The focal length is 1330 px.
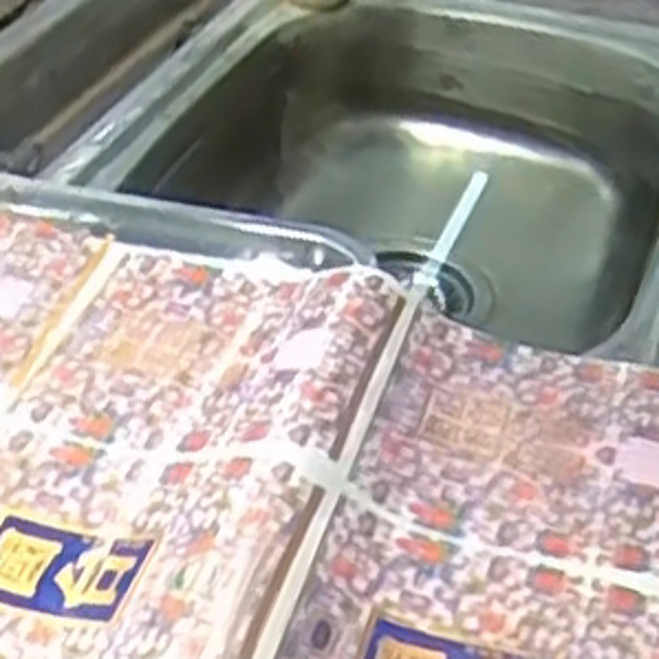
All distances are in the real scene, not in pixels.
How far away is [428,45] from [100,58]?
0.254 meters

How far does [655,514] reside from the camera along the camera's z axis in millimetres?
523

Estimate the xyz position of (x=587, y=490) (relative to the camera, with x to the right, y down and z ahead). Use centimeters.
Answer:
(10.1, 6.3, 53.3)

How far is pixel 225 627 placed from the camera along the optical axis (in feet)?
1.436

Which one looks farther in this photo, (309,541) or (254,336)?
(254,336)

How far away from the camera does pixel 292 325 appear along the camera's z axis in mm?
587

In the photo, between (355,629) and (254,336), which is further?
(254,336)

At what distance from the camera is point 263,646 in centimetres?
43.6

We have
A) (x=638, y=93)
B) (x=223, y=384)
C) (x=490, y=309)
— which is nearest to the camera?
(x=223, y=384)

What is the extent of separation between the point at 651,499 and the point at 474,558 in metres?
0.080

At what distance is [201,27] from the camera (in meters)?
0.911

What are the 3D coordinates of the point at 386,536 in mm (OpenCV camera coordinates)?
(21, 77, 501)

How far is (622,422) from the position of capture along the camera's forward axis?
57.0cm

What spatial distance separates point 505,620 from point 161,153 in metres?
0.415

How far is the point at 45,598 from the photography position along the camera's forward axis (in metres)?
0.470

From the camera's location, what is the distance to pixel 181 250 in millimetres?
645

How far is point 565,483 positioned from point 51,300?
0.805 feet

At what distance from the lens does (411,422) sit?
553 mm

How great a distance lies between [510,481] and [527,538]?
1.23 inches

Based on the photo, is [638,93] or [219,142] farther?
[638,93]

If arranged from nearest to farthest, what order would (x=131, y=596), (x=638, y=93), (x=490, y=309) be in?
1. (x=131, y=596)
2. (x=490, y=309)
3. (x=638, y=93)

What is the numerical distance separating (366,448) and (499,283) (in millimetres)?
311

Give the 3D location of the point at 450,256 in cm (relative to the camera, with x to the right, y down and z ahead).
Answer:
(7.5, -4.5, 82.5)
